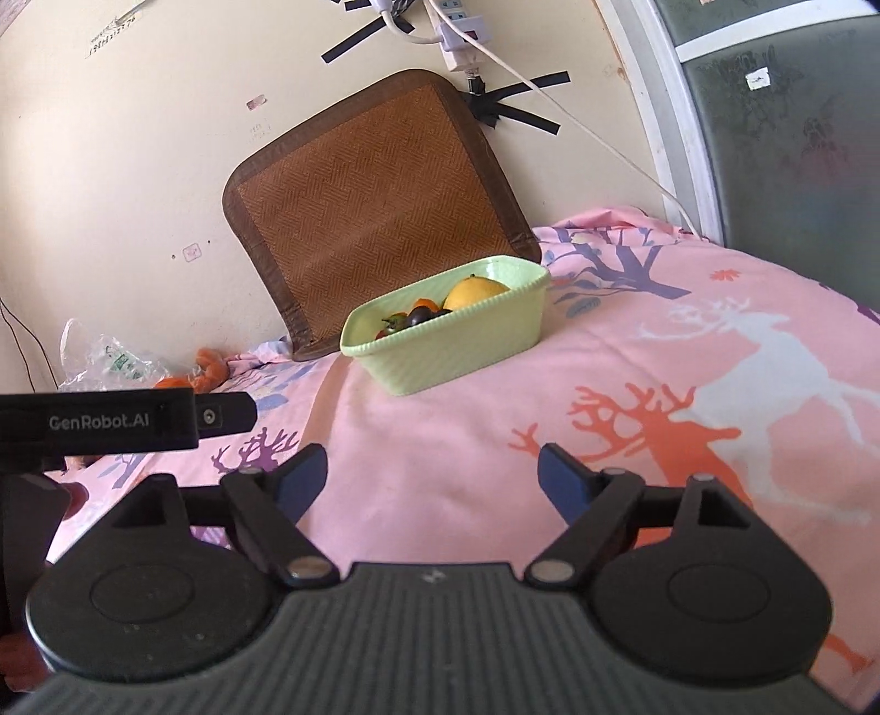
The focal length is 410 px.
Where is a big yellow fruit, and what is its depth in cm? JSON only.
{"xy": [474, 289], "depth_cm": 31.3}
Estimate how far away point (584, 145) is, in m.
0.535
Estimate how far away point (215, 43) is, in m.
0.449
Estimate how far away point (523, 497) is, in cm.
18.3
